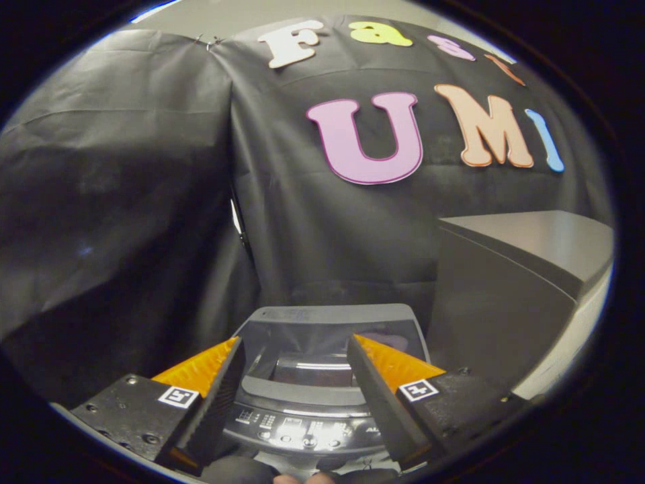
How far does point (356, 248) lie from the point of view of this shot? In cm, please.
30.6

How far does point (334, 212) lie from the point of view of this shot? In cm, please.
29.5

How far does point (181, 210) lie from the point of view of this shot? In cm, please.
27.9

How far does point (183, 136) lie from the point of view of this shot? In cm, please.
24.5

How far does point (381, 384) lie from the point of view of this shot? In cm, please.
7.6

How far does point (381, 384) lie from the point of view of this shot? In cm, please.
7.6

